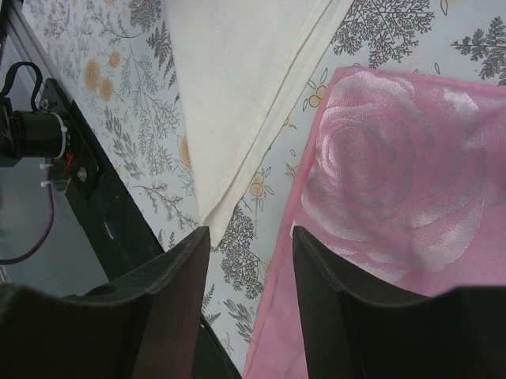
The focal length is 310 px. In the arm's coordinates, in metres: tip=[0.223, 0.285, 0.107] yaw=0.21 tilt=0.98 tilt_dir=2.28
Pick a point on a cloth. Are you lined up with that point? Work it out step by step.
Cloth: pixel (399, 187)
Spot straight below the gripper: (319, 215)
Error right in the image ≈ 0.050 m
Error up in the image ≈ 0.020 m
Image right, in the arm's axes = (cos(yaw), sin(yaw)) = (cos(0.21), sin(0.21)) = (0.978, 0.208)
Image up, in the arm's axes = (-sin(yaw), cos(yaw)) = (-0.208, 0.978)
Move = error right * image right + error up * image up = 0.050 * (0.978, 0.208) + 0.020 * (-0.208, 0.978) = (0.045, 0.030) m
New position = tip + move = (0.223, 0.285) + (0.045, 0.030) = (0.268, 0.315) m
Length of the move = sqrt(0.045^2 + 0.030^2) = 0.054 m
Lined up (within 0.02 m)? 0.054 >= 0.02, so no
